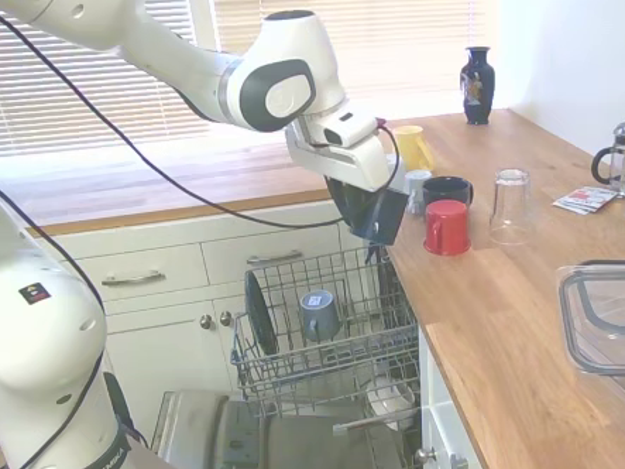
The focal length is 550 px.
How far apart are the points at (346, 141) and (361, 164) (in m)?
0.040
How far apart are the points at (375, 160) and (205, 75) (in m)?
0.253
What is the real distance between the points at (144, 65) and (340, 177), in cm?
30.4
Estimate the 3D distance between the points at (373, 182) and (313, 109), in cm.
13.1
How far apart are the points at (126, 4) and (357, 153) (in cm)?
33.3
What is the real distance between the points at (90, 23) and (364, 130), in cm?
35.3
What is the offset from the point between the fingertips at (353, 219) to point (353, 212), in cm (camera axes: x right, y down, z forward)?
0.2, -1.2, -2.8
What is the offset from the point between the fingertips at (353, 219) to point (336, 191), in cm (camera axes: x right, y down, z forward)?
-2.4, -4.6, -3.5
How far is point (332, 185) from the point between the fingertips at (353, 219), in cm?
7.3
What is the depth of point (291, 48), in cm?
70.8
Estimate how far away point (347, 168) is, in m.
0.810
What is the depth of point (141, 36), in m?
0.654
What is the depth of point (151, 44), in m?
0.673
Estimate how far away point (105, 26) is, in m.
0.532
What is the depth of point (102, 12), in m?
0.521
